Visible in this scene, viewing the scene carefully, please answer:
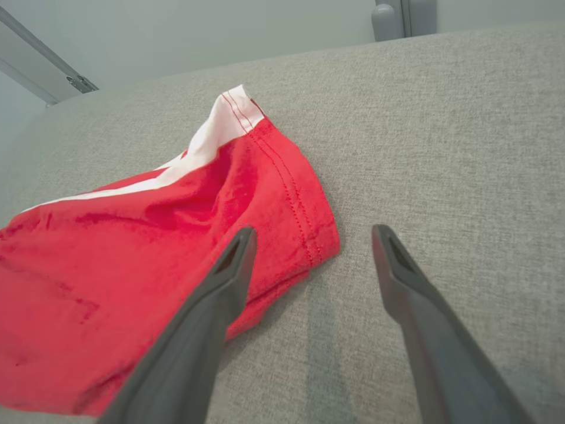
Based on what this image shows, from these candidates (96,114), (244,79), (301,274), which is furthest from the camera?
(96,114)

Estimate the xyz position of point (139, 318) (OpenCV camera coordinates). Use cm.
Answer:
(-7.8, 5.9, 16.3)

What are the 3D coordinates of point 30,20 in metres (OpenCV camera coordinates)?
(-0.625, -0.476, 0.720)

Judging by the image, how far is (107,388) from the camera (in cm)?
14.3

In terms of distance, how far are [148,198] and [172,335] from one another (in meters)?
0.14

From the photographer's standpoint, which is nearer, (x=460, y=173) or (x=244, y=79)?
(x=460, y=173)

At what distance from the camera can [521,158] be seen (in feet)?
0.42

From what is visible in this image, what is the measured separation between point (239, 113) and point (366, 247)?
11.6cm

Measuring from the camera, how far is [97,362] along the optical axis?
153 mm

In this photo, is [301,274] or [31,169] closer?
[301,274]

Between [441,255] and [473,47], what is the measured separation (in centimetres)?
14.6

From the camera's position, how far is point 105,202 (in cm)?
20.0

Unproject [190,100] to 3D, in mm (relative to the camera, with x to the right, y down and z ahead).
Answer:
(-87, -106, 282)

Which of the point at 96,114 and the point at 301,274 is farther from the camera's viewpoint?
the point at 96,114

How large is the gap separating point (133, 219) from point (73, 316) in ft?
0.22

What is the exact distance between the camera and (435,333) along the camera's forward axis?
65 mm

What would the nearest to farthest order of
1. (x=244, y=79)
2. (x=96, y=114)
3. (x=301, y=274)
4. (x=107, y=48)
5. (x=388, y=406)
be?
(x=388, y=406), (x=301, y=274), (x=244, y=79), (x=96, y=114), (x=107, y=48)

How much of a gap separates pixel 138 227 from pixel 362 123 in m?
0.16

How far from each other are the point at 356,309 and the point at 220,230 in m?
0.09

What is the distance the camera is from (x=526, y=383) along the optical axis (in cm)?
9.2

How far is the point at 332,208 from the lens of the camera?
0.16m

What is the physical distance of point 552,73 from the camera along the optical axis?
0.14m

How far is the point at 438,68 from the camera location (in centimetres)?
17.7
